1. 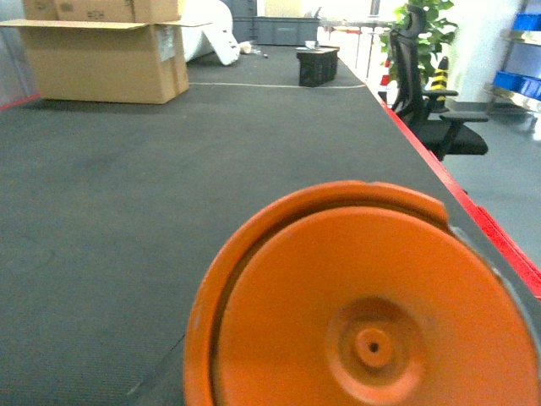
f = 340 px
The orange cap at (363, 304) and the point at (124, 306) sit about 37.6 cm from each other.
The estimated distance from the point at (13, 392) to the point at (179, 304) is 16.7 cm.
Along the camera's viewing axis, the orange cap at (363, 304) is 9.7 cm out.
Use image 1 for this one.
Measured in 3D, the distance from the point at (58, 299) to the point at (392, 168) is 66.4 cm.
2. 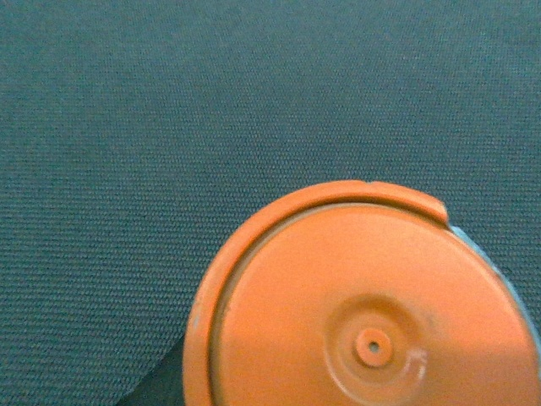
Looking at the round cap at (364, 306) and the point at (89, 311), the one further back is the point at (89, 311).
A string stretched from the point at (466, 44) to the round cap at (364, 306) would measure 16.9 cm.
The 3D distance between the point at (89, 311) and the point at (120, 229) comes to 3.2 cm.
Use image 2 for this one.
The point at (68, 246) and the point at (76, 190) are 2.5 cm apart.
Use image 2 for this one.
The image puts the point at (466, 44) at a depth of 17.1 cm.
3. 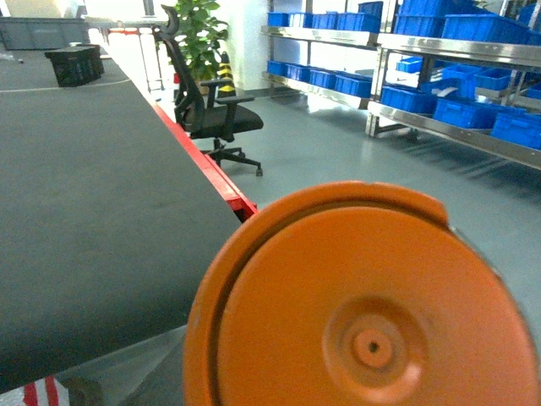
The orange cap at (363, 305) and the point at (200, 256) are 39.9 cm apart.
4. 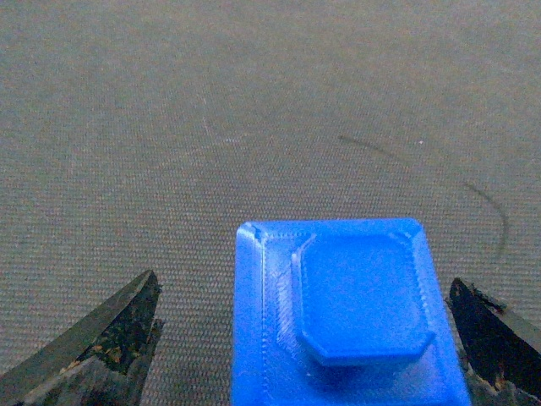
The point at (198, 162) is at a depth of 18.0 cm.
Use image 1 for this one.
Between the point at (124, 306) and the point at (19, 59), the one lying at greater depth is the point at (19, 59).
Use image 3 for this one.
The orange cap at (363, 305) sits 9.1 cm from the camera.
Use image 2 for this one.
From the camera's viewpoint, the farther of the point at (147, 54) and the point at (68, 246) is the point at (147, 54).
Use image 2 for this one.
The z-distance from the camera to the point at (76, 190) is 14.0 cm.
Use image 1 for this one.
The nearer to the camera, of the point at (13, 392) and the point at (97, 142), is the point at (13, 392).
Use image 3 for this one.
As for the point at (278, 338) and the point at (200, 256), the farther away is the point at (200, 256).
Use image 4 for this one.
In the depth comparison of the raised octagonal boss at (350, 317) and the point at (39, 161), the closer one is the raised octagonal boss at (350, 317).
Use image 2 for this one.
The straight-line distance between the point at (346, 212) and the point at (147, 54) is 15.7 cm.
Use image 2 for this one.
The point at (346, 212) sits 6.7 cm from the camera.
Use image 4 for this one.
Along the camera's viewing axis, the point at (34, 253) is 15.3 cm out.
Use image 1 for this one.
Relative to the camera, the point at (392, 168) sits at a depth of 76.2 cm.
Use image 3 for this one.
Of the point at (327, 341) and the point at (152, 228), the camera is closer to the point at (327, 341).
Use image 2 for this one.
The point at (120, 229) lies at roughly 13.2 cm from the camera.
